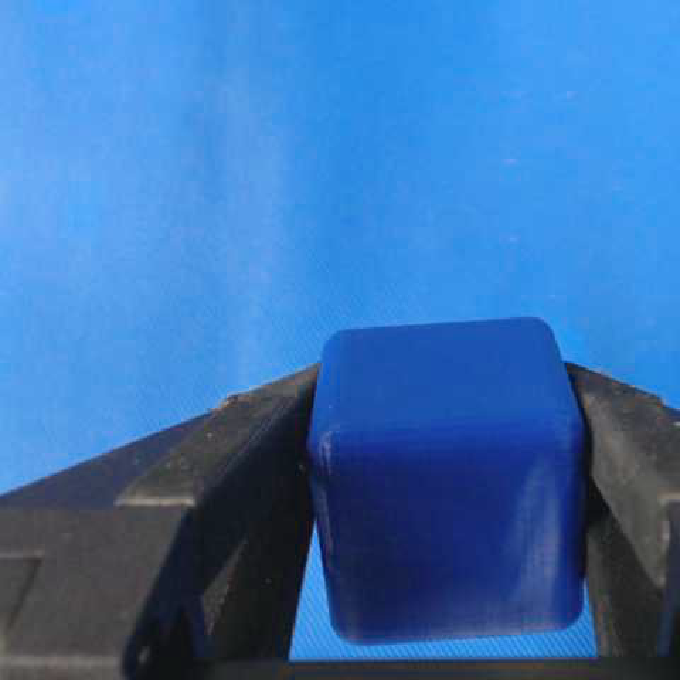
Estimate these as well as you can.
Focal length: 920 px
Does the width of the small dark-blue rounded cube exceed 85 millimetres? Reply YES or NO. NO.
